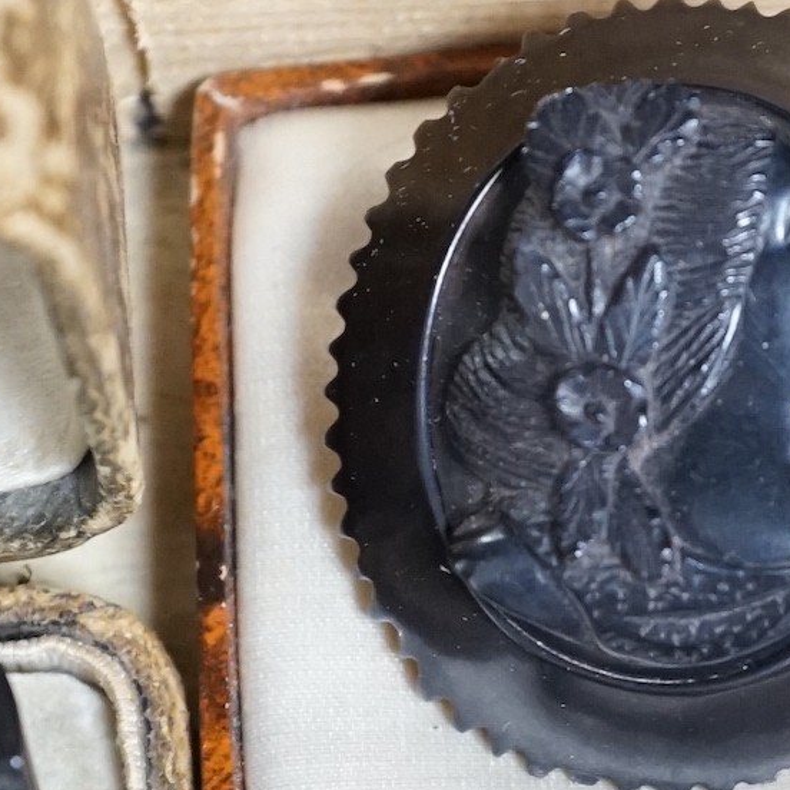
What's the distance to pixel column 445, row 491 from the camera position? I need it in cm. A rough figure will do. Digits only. 31
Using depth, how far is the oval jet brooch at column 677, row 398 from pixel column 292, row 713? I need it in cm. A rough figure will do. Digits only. 4
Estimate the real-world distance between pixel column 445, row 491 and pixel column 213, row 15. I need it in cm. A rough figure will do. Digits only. 5
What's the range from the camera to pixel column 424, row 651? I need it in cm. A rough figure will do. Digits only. 31
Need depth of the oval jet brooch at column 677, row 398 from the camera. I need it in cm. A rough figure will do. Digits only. 30
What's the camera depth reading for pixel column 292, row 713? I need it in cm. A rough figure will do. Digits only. 32
